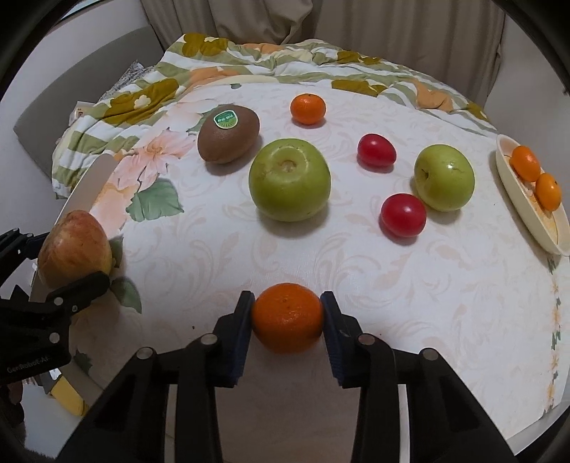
The actual distance between the smaller green apple at 444,177 and the small orange at 307,109 is close to 0.139 meters.
The z-distance from the camera to the big green apple at 289,179 is 0.116 meters.
In terms of distance to the camera, between the smaller green apple at 444,177 and the kiwi at 228,134 the larger belongs to the kiwi.
For the surface at 316,219 versus the small orange at 307,109, closer to the camera is the surface at 316,219.
The z-distance from the camera to the surface at 440,244 is 0.138 meters.
